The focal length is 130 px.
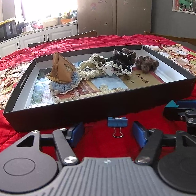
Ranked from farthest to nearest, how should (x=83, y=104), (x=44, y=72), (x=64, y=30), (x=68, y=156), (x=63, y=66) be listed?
(x=64, y=30) → (x=44, y=72) → (x=63, y=66) → (x=83, y=104) → (x=68, y=156)

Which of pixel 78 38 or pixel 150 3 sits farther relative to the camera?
pixel 150 3

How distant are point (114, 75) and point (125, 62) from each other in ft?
0.148

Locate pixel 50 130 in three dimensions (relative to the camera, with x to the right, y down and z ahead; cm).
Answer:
(-6.7, 4.6, 16.5)

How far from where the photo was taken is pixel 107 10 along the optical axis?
1.170 meters

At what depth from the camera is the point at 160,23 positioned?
1192 millimetres

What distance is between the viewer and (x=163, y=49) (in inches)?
16.67

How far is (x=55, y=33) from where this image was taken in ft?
5.066

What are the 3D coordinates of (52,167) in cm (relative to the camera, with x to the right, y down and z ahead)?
(-2.4, 3.5, 5.5)

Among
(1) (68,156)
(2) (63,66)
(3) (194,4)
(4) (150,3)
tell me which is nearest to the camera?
(1) (68,156)

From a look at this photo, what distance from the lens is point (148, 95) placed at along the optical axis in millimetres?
169

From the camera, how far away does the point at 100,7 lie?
1141 mm

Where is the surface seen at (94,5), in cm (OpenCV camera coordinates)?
(-6.1, -101.1, 111.9)

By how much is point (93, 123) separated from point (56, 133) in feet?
0.265

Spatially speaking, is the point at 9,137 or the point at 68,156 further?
the point at 9,137

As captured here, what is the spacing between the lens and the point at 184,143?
75mm

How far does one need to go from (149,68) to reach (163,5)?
56.26 inches

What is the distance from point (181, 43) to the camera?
61.2 centimetres

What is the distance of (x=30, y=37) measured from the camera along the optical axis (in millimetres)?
1497

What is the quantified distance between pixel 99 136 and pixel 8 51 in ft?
6.942

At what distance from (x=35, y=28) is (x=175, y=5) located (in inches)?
75.49

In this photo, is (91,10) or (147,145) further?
(91,10)

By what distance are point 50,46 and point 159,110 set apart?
0.544m
